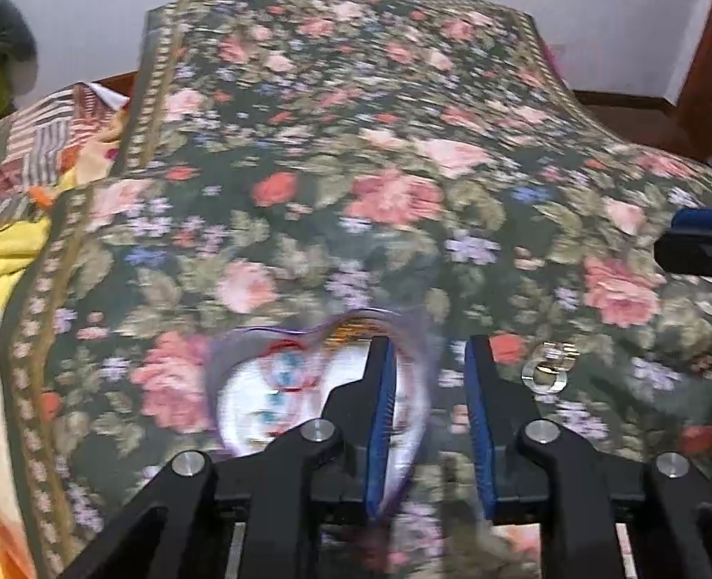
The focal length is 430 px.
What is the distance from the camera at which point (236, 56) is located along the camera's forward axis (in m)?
0.54

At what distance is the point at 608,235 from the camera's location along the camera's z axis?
25.5 centimetres

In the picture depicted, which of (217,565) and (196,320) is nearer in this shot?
(217,565)

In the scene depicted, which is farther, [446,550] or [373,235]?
[373,235]

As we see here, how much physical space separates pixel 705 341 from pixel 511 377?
12.4 cm

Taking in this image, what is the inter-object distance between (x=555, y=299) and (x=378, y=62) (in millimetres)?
491

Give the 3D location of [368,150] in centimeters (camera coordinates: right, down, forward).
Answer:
(0.8, -9.9, 29.6)

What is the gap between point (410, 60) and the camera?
1.940 ft

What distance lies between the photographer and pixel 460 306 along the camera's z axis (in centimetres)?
23.3

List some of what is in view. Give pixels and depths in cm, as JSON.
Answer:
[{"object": "purple heart-shaped jewelry box", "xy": [292, 386], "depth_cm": 18.6}, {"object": "floral bedspread", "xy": [362, 142], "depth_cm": 30.3}]

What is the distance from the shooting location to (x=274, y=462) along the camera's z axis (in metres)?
0.07

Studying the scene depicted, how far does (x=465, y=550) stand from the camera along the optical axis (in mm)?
155

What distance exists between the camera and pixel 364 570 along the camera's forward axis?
15.0 cm

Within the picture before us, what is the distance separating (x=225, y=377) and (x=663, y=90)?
255.1cm

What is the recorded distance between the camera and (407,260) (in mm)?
239

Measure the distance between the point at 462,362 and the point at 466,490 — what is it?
0.232 feet

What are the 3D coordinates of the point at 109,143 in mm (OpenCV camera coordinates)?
(-348, -184, 494)

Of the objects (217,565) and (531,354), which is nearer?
(217,565)
